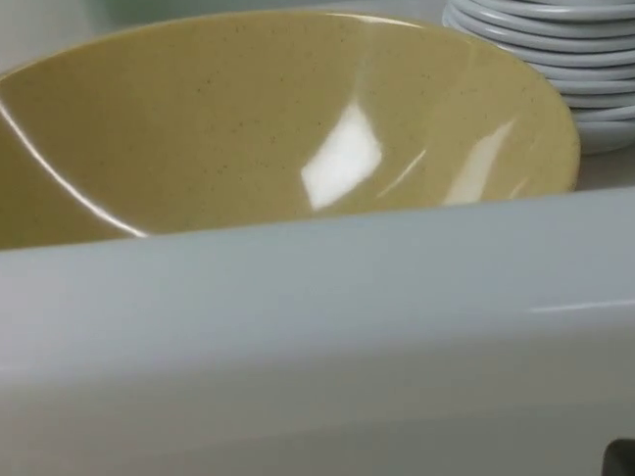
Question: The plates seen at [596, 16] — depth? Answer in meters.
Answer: 0.354

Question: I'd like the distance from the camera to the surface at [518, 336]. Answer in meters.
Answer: 0.129

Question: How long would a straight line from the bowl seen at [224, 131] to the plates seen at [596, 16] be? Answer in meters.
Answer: 0.156

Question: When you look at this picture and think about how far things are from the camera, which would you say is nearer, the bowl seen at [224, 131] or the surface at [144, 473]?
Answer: surface at [144, 473]

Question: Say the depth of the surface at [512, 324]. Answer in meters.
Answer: 0.129

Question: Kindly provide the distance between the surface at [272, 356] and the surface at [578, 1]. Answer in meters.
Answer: 0.275

